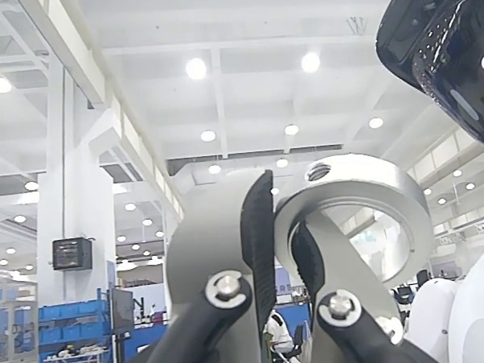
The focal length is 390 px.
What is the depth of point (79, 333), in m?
6.06
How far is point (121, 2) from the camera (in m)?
5.40
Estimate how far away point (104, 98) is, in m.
6.23
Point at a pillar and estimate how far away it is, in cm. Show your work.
Position in the image: (76, 190)
Edges: (38, 182), (112, 184)
Apparent span = √((112 - 38)² + (184 - 182)²) = 74 px
Physical span ≈ 126.3 cm
Distance = focal length × physical span / apparent span = 390 × 126.3 / 74 = 665.6 cm
